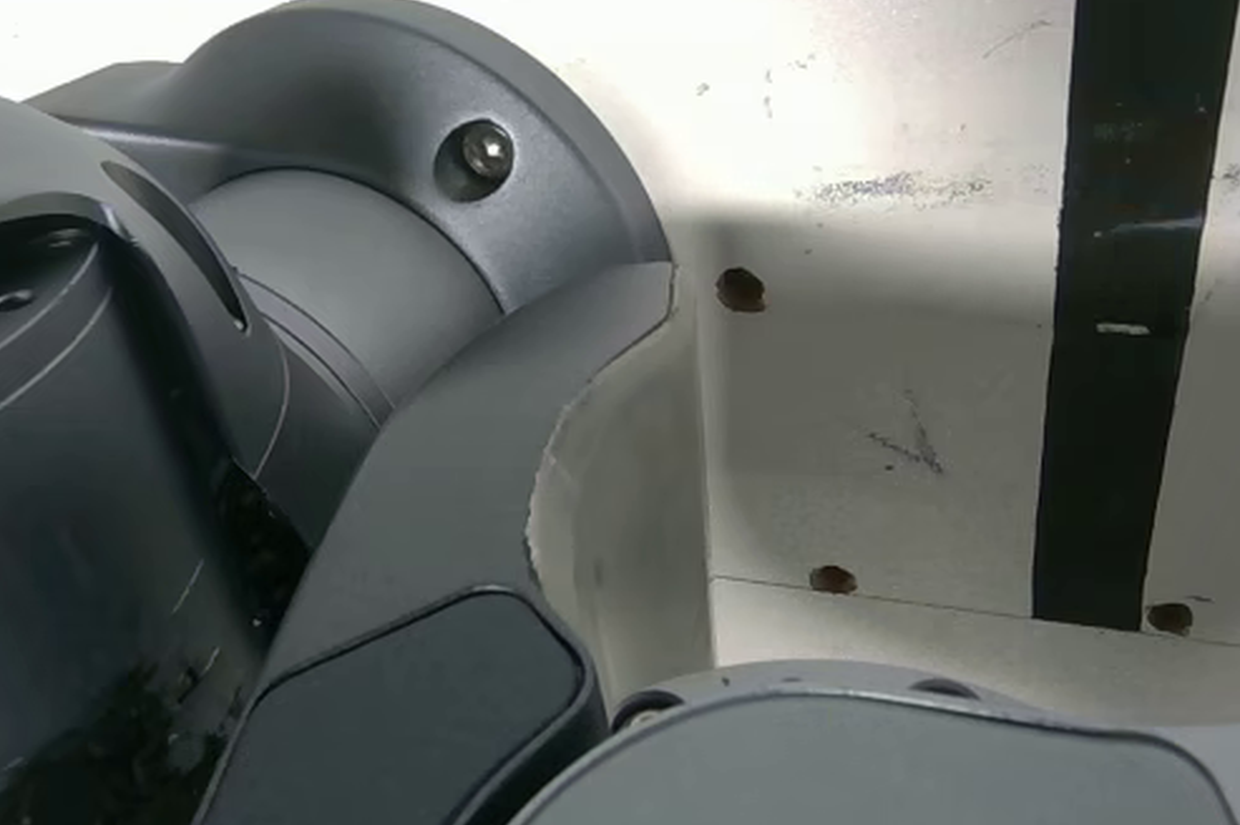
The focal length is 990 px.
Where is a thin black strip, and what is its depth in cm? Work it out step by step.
Location: (1145, 189)
Opposite edges: (1064, 178), (1208, 198)
Span in pixels = sqrt((1208 - 1064)**2 + (198 - 178)**2) = 145 px
Physical span ~ 2.0 cm
Depth = focal length * physical span / span in pixels = 990 * 2.0 / 145 = 13.7 cm
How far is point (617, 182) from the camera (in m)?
0.161
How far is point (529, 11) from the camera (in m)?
0.155
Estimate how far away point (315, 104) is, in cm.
15.4
